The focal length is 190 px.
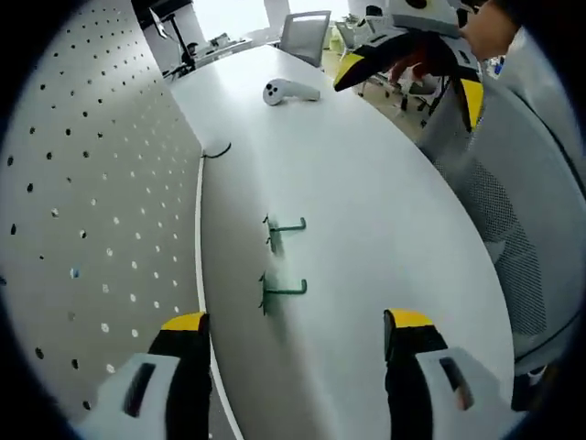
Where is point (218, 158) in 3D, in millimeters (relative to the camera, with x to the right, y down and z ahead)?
(-136, -116, 309)

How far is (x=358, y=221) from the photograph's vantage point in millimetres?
211

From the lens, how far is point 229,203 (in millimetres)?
253

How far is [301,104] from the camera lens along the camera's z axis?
0.36 meters

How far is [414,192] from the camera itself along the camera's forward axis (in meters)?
0.22

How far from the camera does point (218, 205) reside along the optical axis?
0.25 m

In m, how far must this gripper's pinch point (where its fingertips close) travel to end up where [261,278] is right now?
0.07

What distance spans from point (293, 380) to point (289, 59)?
1009 mm

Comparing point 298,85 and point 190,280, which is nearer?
point 190,280

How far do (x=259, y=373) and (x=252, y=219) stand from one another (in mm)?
176

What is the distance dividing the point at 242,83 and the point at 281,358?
0.73 m

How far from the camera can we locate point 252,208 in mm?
241

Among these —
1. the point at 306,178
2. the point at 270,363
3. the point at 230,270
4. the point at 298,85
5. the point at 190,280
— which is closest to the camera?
the point at 270,363

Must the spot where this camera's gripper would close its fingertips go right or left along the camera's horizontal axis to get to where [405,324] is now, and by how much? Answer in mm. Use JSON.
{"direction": "right", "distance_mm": 58}

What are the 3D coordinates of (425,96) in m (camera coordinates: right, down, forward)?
(0.943, -0.921, 0.937)

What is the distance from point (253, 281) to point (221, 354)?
0.295ft

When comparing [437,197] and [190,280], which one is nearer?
[190,280]

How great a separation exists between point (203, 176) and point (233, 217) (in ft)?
0.38

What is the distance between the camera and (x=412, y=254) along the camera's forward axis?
0.18 m

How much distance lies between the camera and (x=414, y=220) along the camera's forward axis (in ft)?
0.65

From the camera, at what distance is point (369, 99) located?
1.65m

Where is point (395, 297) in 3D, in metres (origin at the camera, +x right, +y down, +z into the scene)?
(0.099, 0.073, 0.164)

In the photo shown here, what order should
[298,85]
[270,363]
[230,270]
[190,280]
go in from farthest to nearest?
[298,85] → [230,270] → [190,280] → [270,363]

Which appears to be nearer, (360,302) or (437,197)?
(360,302)

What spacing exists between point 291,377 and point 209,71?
139.6 centimetres

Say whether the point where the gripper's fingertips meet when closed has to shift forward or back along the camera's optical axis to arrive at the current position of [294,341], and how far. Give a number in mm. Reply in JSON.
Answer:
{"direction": "forward", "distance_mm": 35}

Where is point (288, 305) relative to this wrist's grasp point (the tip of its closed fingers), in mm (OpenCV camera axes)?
(-4, 30, 54)
